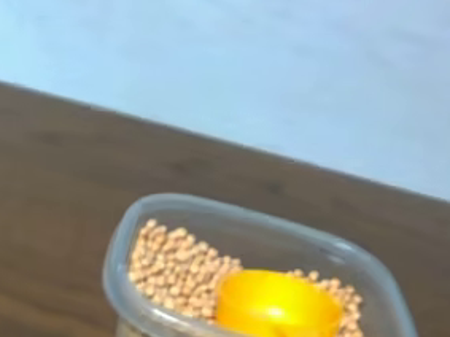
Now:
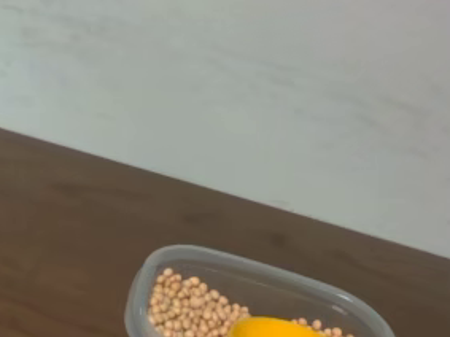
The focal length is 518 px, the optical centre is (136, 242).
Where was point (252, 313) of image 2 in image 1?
[243, 266]
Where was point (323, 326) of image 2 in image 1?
[320, 277]
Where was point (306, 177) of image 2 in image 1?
[301, 119]
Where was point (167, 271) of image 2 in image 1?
[151, 222]
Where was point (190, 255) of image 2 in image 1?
[175, 204]
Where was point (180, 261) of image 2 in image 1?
[165, 211]
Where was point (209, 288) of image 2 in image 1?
[197, 240]
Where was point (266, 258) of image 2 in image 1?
[259, 206]
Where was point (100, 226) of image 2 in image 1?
[83, 177]
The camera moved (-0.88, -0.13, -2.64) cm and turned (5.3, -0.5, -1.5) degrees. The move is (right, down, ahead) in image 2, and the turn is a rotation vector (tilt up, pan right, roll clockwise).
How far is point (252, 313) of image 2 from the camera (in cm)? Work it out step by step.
Match in image 1: (243, 266)
Lens distortion: small
With the camera's turn undone = (243, 266) rotated by (-5.3, 0.5, 1.5) degrees = (247, 317)
Parallax in x = 247 - 252 = -5 px, too small to triangulate
Depth ≈ 34.8 cm
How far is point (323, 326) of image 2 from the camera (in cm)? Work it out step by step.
Match in image 1: (320, 277)
Lens distortion: small
With the camera's turn undone = (320, 277) rotated by (-5.3, 0.5, 1.5) degrees = (326, 331)
Parallax in y = 331 - 326 = 5 px, too small to triangulate
Depth ≈ 34.4 cm
